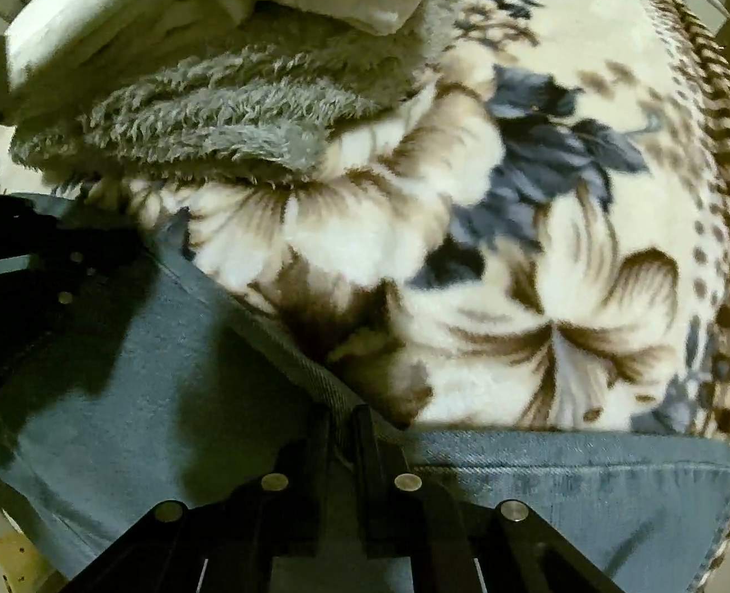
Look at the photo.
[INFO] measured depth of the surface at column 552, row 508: 12.4 cm.
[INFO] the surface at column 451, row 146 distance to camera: 15.7 cm.
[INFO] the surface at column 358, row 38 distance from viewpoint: 11.8 cm.
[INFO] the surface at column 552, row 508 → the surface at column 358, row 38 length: 22.7 cm.
